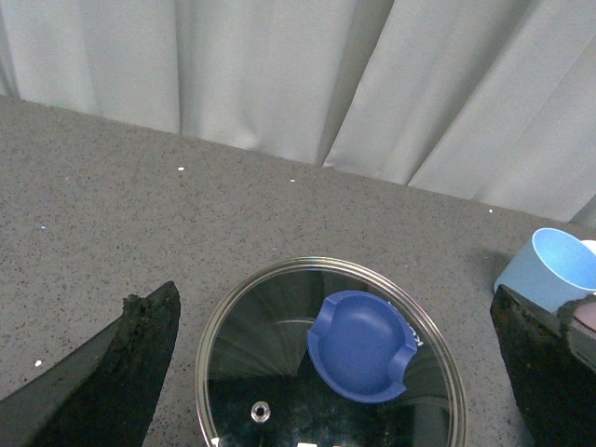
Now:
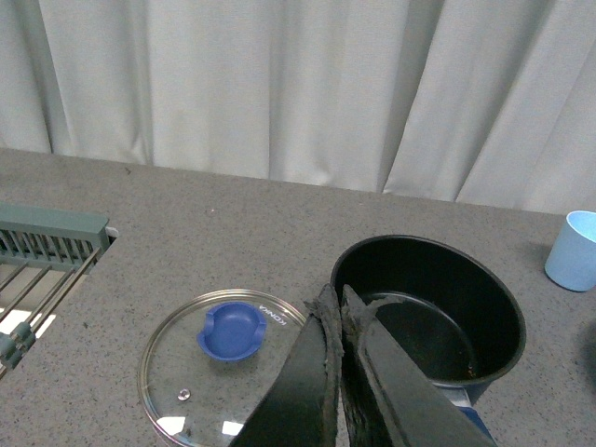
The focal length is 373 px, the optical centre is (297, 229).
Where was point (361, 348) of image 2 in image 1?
on the gripper
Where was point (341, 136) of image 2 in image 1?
[273, 90]
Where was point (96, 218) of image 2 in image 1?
out of view
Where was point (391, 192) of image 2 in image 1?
[333, 166]
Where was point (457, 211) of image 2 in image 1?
[407, 200]
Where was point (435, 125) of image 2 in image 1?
[395, 91]
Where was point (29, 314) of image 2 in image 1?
out of view
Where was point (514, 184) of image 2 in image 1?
[478, 174]
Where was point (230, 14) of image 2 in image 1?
out of view
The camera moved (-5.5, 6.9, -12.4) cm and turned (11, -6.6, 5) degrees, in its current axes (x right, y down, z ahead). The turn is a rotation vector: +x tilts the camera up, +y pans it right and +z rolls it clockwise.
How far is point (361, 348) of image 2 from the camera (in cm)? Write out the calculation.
In image 1: it moves with the camera, so can't triangulate
Depth ≈ 7.5 cm
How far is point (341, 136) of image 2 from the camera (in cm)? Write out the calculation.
In image 1: (273, 90)
Lens distortion: small
Without the rotation = (273, 90) rotated by (-11, 6.6, -5) degrees = (308, 168)
Disparity in x = 308 - 341 = -33 px
Pixels from centre = 308 - 297 = 11 px
Depth = (focal length * move right - pixels from centre * move ahead) / disparity = (373 * (-5.5) - 11 * (-12.4)) / (-33) = (-2051.5 - (-136.4)) / (-33) = -1915.1 / (-33) = 58.0 cm
